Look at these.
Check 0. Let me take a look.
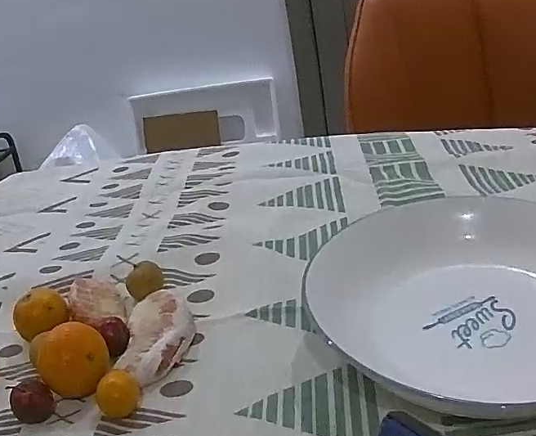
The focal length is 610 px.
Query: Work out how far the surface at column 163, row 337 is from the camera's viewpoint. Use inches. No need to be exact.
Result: 14
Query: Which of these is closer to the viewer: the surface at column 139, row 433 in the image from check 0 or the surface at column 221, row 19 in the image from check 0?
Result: surface at column 139, row 433 in the image from check 0
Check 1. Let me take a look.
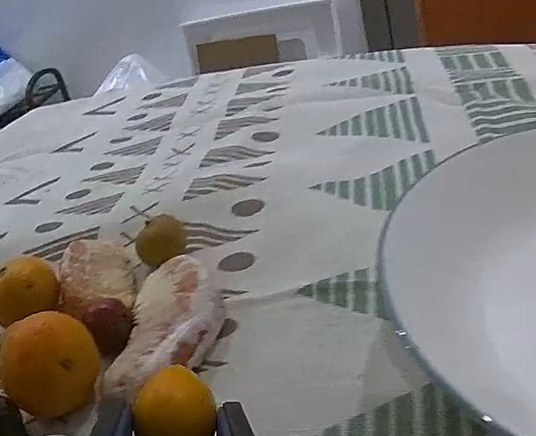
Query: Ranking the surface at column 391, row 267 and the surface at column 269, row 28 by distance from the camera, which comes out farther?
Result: surface at column 269, row 28
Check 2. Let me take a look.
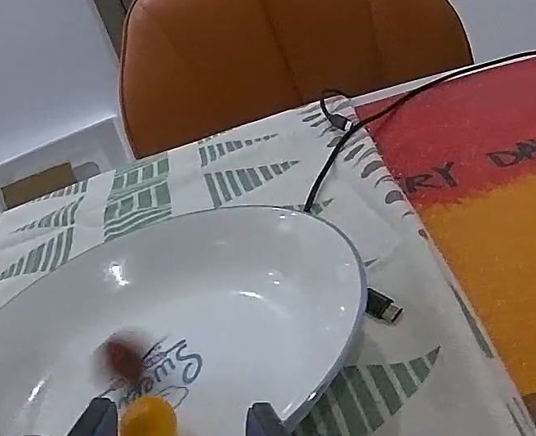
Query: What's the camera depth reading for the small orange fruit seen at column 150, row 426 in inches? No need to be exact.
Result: 9
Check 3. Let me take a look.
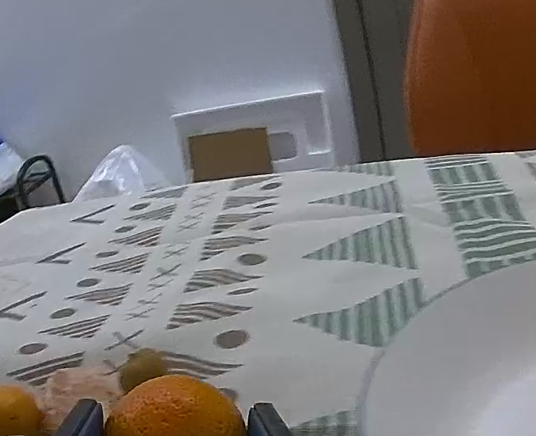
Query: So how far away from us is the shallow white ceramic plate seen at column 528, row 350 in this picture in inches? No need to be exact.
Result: 10
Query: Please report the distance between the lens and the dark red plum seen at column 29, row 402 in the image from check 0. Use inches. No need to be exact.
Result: 12
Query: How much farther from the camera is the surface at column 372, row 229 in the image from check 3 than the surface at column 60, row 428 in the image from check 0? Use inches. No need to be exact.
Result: 5
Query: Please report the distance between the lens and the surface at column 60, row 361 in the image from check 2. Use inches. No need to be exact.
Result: 12
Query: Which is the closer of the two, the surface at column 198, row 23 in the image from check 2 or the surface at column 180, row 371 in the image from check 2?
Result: surface at column 180, row 371 in the image from check 2
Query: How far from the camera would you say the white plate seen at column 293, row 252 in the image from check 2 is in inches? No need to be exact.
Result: 12
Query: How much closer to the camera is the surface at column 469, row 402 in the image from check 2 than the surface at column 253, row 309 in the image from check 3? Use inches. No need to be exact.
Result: 6
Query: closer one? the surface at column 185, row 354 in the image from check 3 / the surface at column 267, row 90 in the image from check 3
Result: surface at column 185, row 354 in the image from check 3
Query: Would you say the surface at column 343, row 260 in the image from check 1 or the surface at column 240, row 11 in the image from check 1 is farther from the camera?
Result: surface at column 240, row 11 in the image from check 1
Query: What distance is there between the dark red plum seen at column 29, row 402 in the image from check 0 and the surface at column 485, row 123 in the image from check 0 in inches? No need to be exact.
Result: 31
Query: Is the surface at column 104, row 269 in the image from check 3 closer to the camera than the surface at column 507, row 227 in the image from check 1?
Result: no
